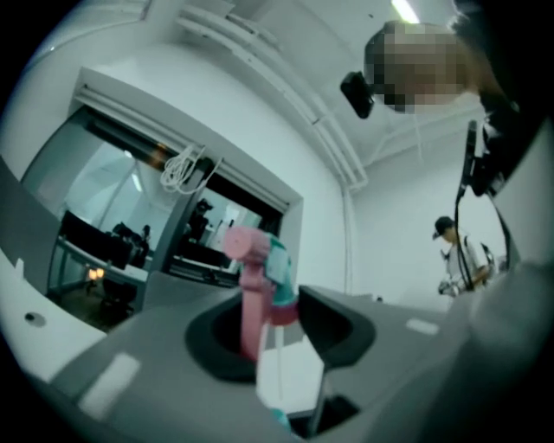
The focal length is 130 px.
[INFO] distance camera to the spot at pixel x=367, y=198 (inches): 80.3
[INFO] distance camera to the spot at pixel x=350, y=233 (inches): 68.1
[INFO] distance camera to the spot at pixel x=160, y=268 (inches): 20.2
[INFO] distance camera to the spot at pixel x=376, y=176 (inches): 80.4
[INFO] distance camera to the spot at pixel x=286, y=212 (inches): 47.6
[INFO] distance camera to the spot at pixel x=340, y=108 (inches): 59.9
